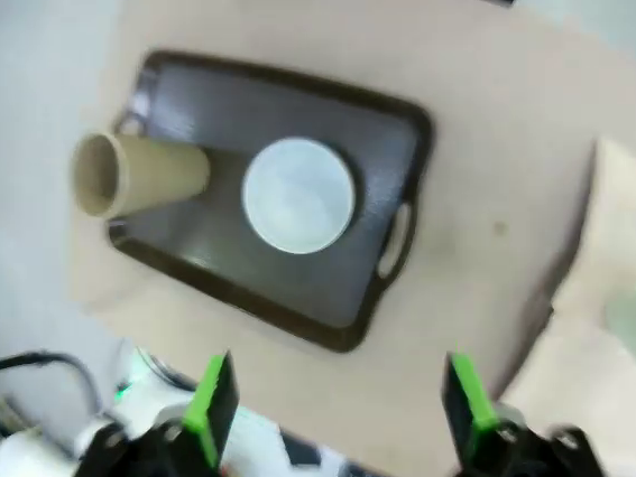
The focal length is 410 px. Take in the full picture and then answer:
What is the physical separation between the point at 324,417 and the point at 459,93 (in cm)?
43.0

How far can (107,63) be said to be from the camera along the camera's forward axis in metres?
0.530

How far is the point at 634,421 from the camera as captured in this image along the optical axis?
1.183 ft

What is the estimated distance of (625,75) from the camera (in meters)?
0.328

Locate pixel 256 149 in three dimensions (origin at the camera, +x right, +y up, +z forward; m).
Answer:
(-0.073, 0.106, 0.471)

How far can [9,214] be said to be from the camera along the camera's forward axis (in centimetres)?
186.0

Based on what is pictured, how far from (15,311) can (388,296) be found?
249.8 centimetres

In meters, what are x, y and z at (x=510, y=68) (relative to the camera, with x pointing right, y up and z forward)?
(0.201, 0.182, 0.372)

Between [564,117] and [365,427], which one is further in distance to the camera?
[365,427]

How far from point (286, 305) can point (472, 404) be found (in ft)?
1.294

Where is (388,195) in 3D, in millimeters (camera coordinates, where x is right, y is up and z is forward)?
(75, 47, 430)

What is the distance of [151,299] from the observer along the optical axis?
1.848ft

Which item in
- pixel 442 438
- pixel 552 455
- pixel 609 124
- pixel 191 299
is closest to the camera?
pixel 552 455

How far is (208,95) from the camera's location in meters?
0.482

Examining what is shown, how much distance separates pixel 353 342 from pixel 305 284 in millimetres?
88

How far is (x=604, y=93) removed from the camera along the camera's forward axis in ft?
1.119

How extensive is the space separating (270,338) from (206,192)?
0.668 ft

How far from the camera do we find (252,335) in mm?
517

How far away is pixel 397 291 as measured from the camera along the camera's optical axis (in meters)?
0.448

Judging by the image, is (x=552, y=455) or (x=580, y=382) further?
(x=580, y=382)

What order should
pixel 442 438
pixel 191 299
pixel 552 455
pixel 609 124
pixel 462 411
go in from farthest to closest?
pixel 191 299 > pixel 442 438 > pixel 609 124 > pixel 462 411 > pixel 552 455

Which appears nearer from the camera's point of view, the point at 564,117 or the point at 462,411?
the point at 462,411

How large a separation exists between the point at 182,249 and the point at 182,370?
0.189m
